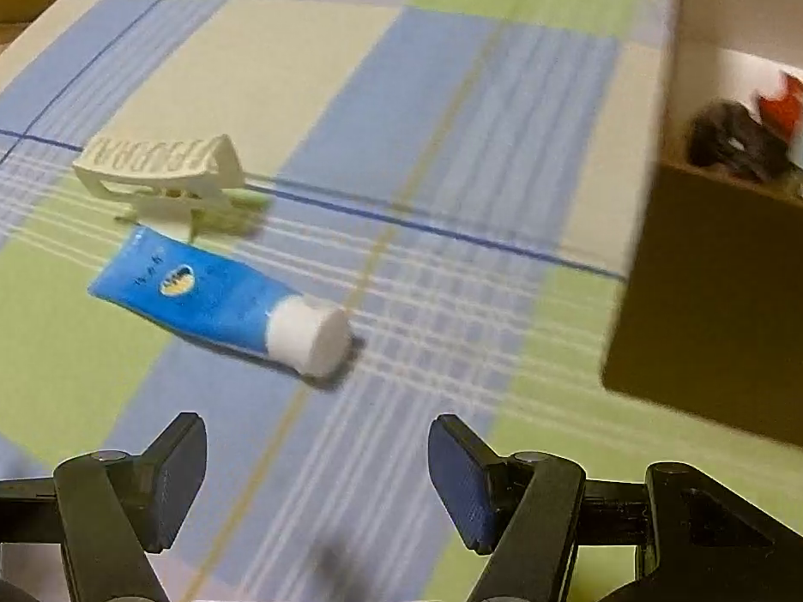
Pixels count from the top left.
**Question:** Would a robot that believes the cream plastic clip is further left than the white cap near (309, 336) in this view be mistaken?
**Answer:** no

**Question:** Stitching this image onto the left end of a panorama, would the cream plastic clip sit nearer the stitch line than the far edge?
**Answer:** no

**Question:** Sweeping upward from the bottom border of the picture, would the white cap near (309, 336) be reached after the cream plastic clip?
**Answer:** no

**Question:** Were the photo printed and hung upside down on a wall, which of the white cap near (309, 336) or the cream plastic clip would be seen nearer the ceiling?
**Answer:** the white cap

